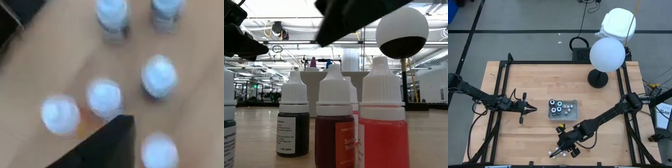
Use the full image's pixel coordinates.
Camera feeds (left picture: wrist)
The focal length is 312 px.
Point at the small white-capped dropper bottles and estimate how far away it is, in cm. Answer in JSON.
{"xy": [160, 77], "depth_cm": 15.3}
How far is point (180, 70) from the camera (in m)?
0.193
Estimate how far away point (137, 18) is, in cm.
20.1
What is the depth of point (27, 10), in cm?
19.5
